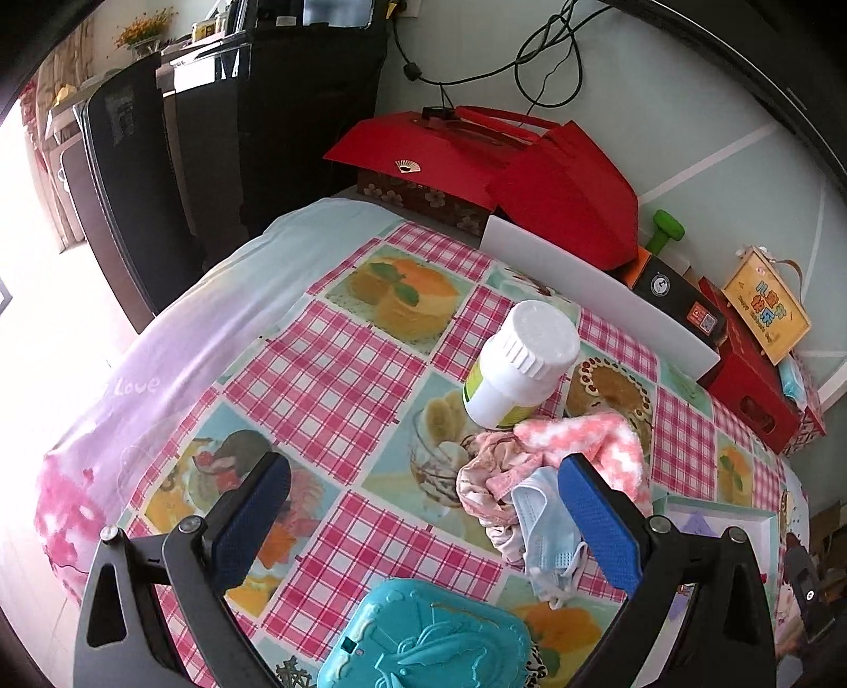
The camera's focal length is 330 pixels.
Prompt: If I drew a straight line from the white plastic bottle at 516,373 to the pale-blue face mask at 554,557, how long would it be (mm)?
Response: They're about 129 millimeters apart.

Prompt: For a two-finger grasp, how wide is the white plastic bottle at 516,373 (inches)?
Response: Roughly 2.2 inches.

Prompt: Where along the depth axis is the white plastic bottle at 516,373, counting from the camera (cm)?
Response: It's about 18.8 centimeters away.

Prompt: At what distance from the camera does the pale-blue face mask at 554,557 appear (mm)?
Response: The depth is 178 millimeters.

